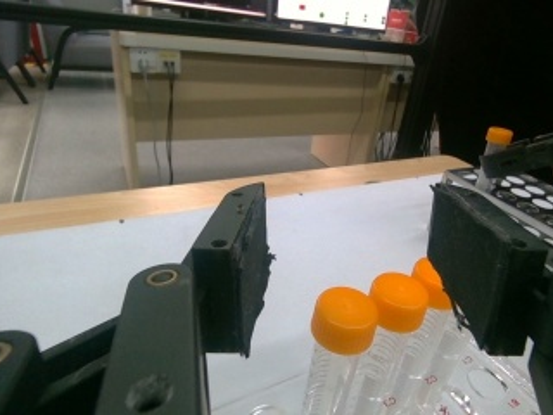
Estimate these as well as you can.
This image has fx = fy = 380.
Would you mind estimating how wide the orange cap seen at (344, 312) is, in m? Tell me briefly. Measured across, the orange cap seen at (344, 312) comes to 0.019 metres.
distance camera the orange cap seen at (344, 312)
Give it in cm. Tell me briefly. From the lens, the orange cap seen at (344, 312) is about 12.0 centimetres away.
